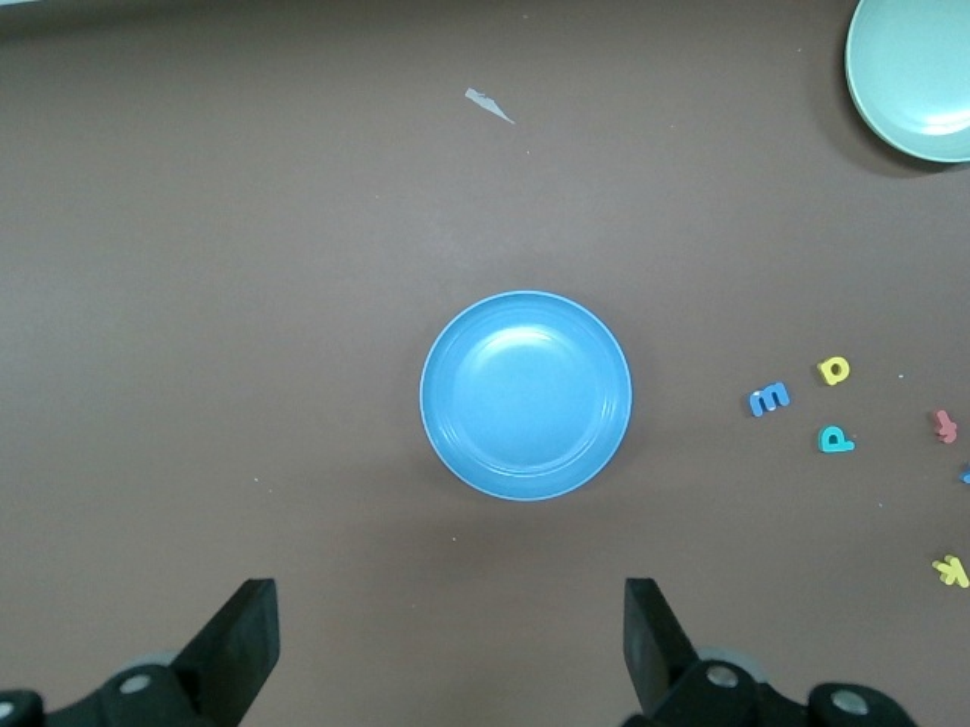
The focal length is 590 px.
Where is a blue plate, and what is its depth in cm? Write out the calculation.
Pixel: (528, 394)
Endpoints: (451, 321), (600, 470)
Span in pixels = √((600 − 451)² + (470 − 321)²) = 211 px
Actual span ≈ 19.7 cm
Depth = focal length × actual span ÷ span in pixels = 590 × 19.7 ÷ 211 = 55.1 cm
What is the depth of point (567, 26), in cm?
54.9
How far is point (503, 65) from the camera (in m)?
0.552
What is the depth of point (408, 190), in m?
0.561
